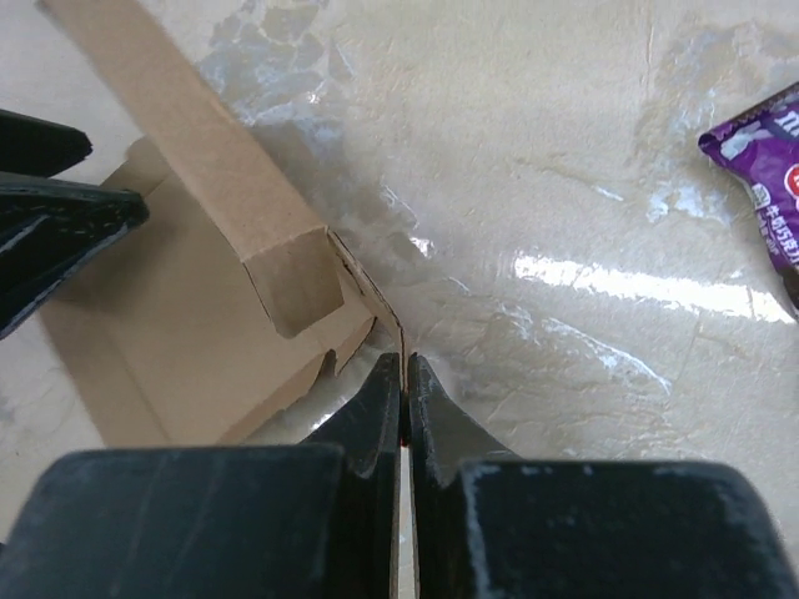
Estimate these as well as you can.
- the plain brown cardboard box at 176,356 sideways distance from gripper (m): left by 0.111
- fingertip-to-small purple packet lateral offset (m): right by 0.115
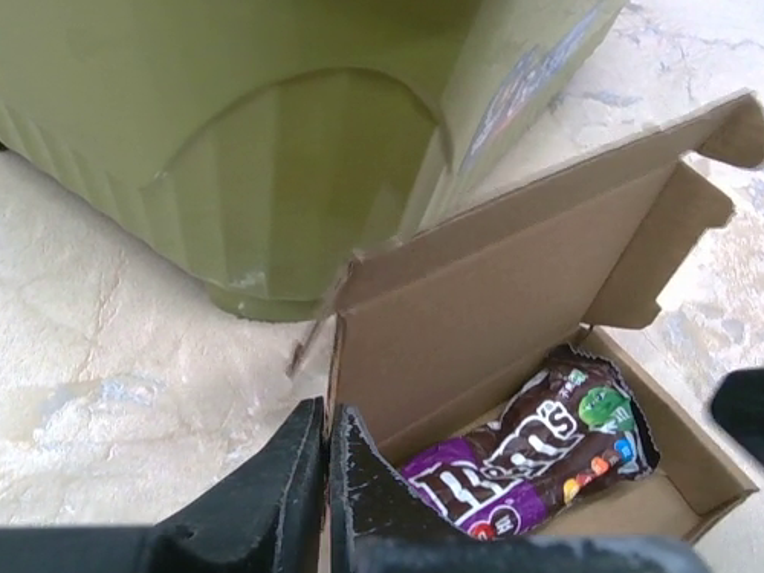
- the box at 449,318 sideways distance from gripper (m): right by 0.031
